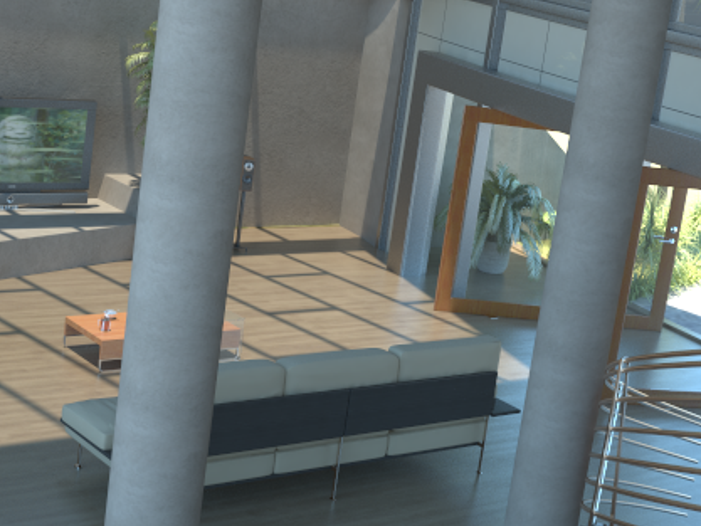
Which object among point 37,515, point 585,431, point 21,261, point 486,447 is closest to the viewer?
point 585,431

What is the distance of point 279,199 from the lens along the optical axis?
16.6 m

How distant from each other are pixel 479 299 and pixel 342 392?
510cm

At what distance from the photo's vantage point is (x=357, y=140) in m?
16.8

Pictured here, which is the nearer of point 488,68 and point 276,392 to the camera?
point 276,392

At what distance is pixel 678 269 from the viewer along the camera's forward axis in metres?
11.9

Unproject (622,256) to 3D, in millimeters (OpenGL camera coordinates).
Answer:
(1343, 33, -7272)

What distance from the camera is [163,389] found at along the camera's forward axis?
5.91 metres

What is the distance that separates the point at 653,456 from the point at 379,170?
6.19 metres

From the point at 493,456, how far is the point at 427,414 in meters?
1.04

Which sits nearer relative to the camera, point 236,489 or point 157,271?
point 157,271

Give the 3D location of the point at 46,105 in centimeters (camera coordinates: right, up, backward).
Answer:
(-282, 148, -1417)

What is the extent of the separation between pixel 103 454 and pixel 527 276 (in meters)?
6.39

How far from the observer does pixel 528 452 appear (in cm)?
752

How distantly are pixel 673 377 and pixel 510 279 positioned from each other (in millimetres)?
2445

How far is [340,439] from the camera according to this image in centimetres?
937

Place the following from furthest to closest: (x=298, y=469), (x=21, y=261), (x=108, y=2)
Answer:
(x=108, y=2) → (x=21, y=261) → (x=298, y=469)

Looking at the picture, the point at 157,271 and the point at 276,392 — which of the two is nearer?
the point at 157,271

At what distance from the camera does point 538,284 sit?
14181 mm

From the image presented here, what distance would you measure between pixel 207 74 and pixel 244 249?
32.4ft

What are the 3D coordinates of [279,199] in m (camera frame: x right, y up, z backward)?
(-0.77, 0.71, -16.56)

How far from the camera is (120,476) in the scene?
606 centimetres

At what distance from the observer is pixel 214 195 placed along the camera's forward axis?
5756 mm
